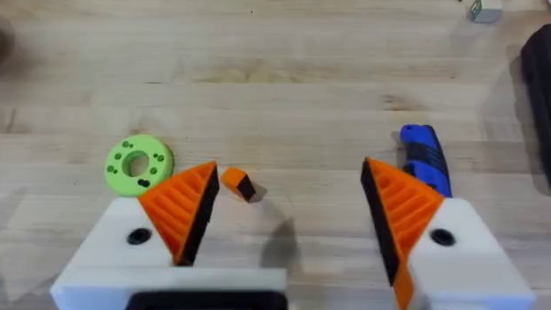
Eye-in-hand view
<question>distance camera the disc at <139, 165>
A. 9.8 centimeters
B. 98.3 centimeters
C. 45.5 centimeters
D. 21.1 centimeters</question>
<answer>C. 45.5 centimeters</answer>
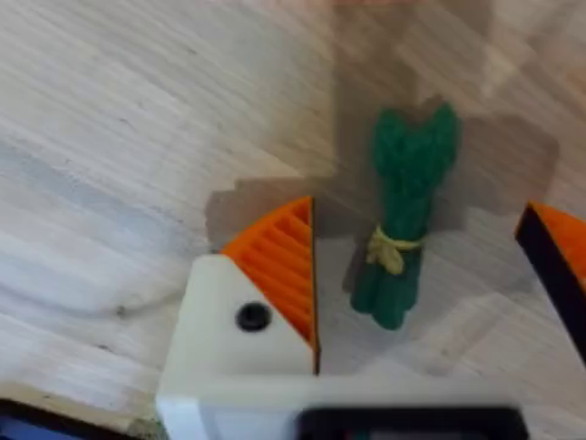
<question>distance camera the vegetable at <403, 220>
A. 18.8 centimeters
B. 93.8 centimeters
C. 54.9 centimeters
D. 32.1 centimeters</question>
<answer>A. 18.8 centimeters</answer>
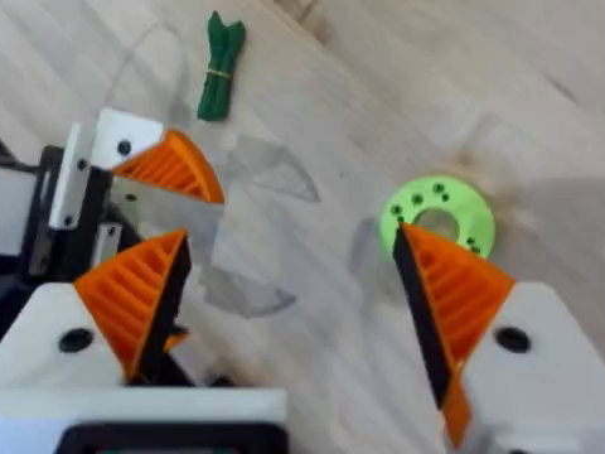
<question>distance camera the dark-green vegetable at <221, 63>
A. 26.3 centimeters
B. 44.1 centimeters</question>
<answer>B. 44.1 centimeters</answer>
